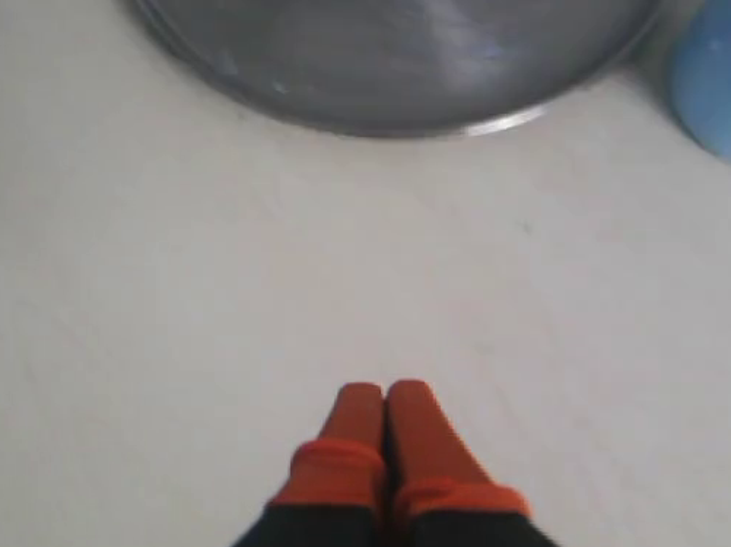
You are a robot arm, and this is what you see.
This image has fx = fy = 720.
Distance of the surface at (x=48, y=143) from the lens? Round it. Say it as you would aloud. Answer: Twenty-nine centimetres
How far are the surface at (x=102, y=333) and the surface at (x=48, y=143) from each other? Round it. Say it as you would aloud. Answer: Eight centimetres
Can you tell how far the surface at (x=102, y=333) is from the camera? Round it. Say it as you would aloud. Answer: Twenty-seven centimetres
What distance is the surface at (x=628, y=2) from the camera at? Round it. Say it as you would aloud. Answer: Thirty centimetres
In the actual world, the surface at (x=269, y=177) is how far from the surface at (x=628, y=2)? Round it. Say it as you would aloud. Answer: Seventeen centimetres
Give me the depth of the surface at (x=269, y=177). Round it. Say it as you would aloud. Answer: Twenty-nine centimetres
Find the distance between the surface at (x=397, y=225) and the camera. Round it. Say it as you would aloud. Answer: Twenty-eight centimetres
